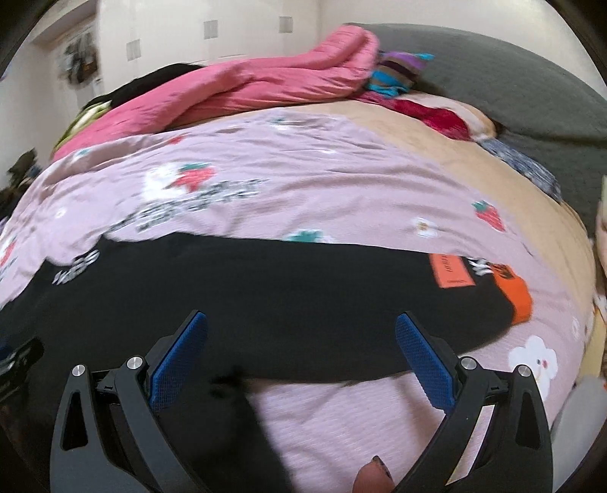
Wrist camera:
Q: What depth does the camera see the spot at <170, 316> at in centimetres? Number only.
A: 16.1
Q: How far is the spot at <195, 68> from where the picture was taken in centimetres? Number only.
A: 72.1
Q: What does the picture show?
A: A gripper is held over a bed where a black garment with orange details lies on a pale strawberry-print cover, with pink bedding and cushions behind it.
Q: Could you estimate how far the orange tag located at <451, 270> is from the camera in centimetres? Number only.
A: 21.1
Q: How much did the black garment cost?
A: Can't tell from the photo.
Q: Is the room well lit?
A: Yes, the room is brightly lit, though the edges of the image are dark.
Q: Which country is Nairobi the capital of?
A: Kenya
